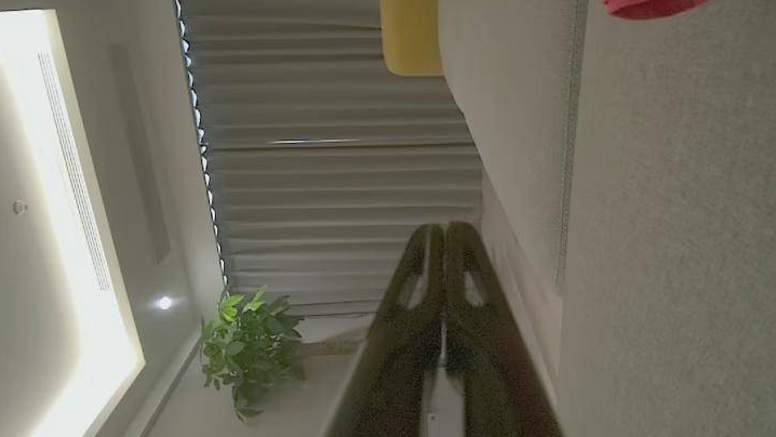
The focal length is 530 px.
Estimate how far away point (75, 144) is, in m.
2.79
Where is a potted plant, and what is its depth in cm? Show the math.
Position in the image: (249, 345)
Opposite edges: (202, 360), (297, 349)
Size in the image = sqrt((297 - 202)**2 + (360 - 349)**2) = 96 px
Physical size ~ 58.9 cm
Distance = focal length * physical size / size in the image = 530 * 58.9 / 96 = 325.2 cm
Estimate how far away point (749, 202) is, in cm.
18.4
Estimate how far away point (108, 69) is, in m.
3.16
